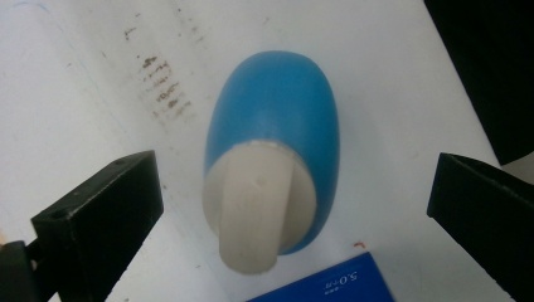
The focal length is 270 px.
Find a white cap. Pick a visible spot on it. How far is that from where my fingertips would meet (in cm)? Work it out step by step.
Where the fingertips would meet: at (290, 169), depth ≈ 11.4 cm
White cap: at (261, 209), depth ≈ 6.9 cm
Ahead = object depth - fingertip depth = 6.9 - 11.4 = -4.5 cm
Right of the fingertips ≈ -1.1 cm
Down from the fingertips ≈ 0.7 cm
Straight-line distance = √(ahead² + right² + down²) = √((-4.5)² + (-1.1)² + 0.7²) = 4.7 cm
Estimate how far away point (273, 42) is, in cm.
24.7
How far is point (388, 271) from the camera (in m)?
0.268
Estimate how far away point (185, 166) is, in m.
0.277
